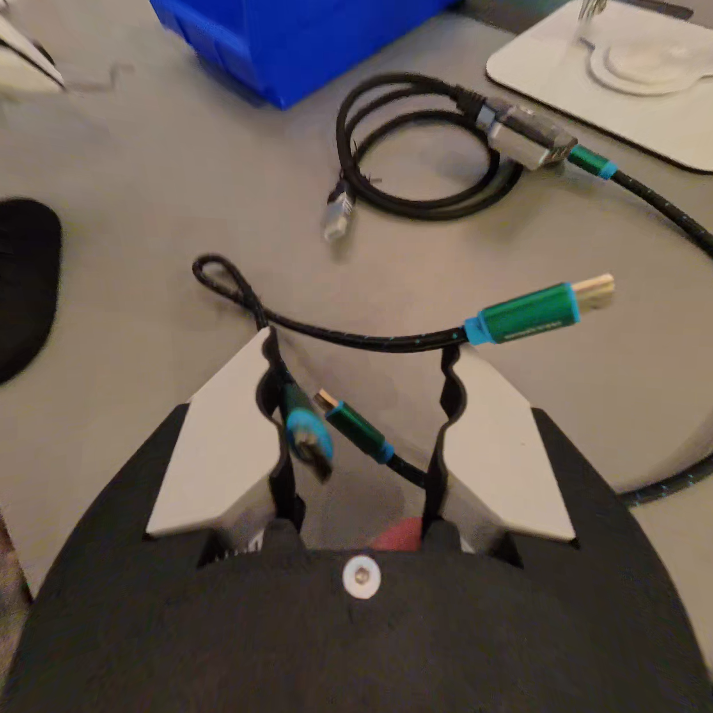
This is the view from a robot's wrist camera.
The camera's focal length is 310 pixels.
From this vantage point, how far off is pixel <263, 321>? 21.3 cm
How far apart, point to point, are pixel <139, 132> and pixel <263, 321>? 28.9 cm
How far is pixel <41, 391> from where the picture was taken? 22.0 cm
